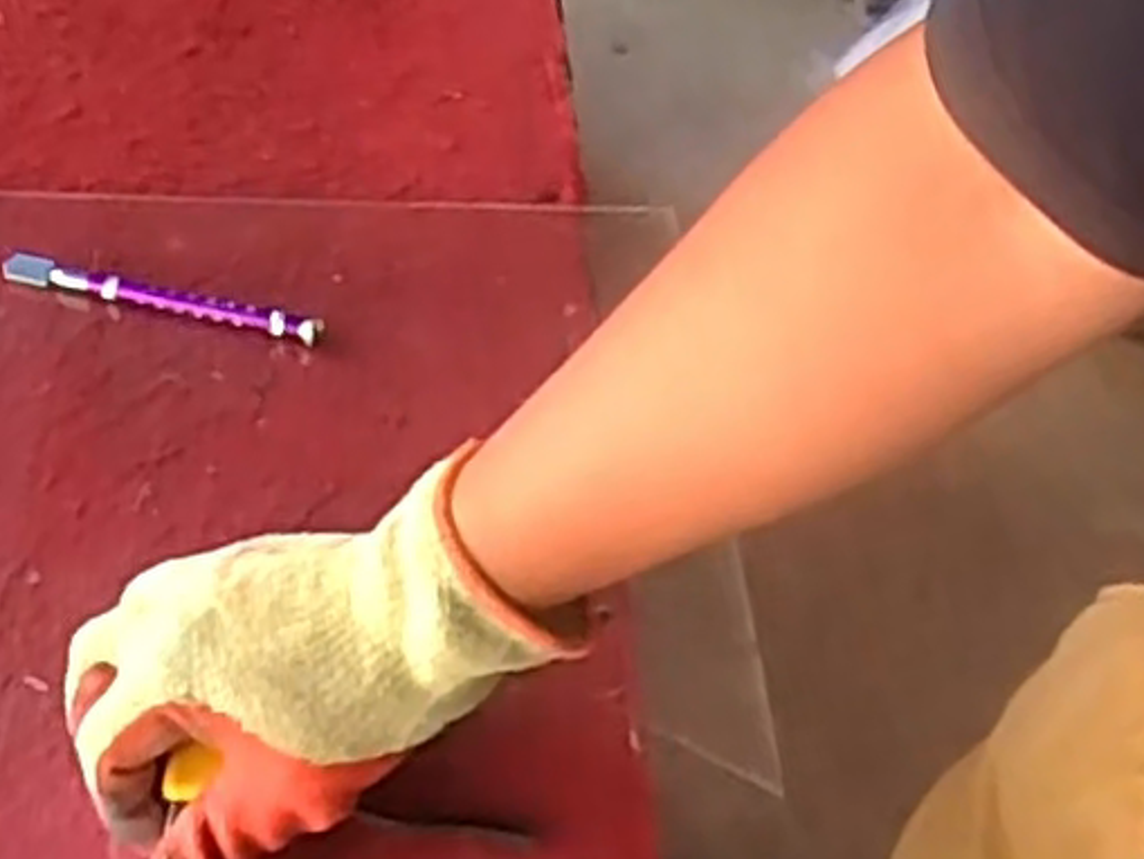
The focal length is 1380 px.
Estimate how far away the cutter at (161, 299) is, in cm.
72.6
